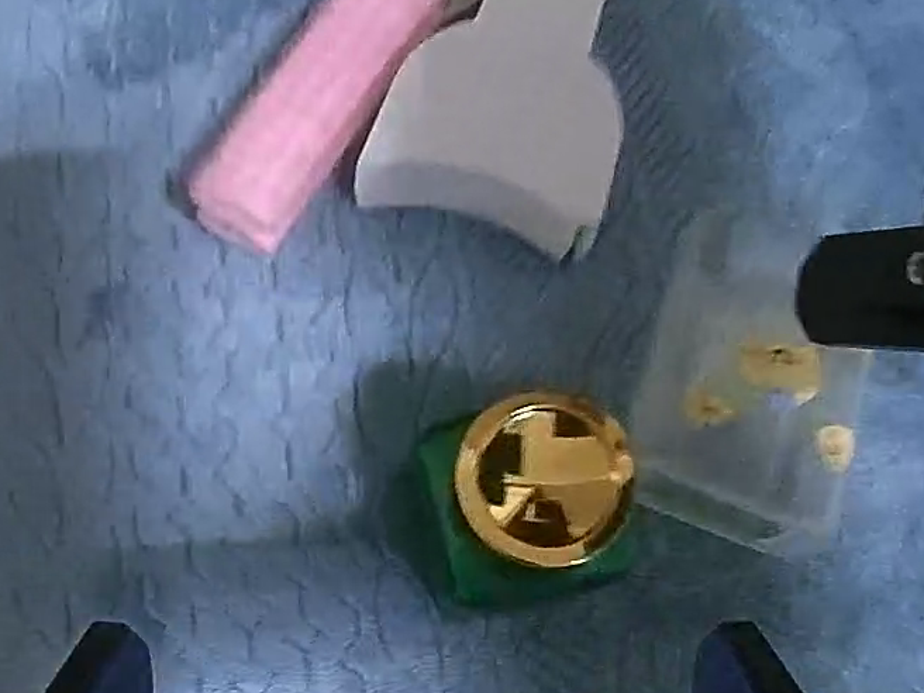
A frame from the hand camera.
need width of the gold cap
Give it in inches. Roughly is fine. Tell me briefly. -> Somewhere near 1 inch.
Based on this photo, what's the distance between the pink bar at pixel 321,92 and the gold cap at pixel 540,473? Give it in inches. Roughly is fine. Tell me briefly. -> Around 4 inches.
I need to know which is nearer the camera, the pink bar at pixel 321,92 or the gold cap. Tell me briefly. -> the gold cap
